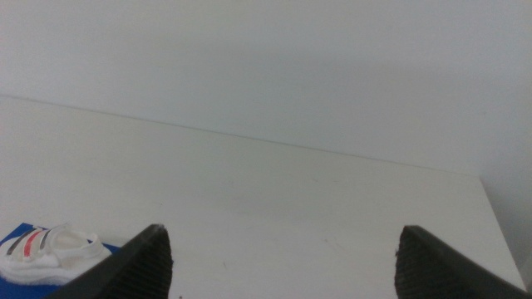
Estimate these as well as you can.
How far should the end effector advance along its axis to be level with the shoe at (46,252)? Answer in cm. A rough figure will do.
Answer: Something like 21 cm.
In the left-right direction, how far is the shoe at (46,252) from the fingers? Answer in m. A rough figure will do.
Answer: For the shoe at (46,252): 0.22 m left.
